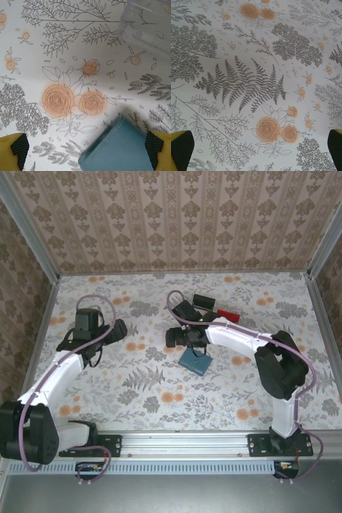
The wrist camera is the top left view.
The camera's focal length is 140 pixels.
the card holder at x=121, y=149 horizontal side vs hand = right
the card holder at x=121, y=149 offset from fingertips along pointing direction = 2.8 cm
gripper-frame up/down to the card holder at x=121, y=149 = down by 4.5 cm
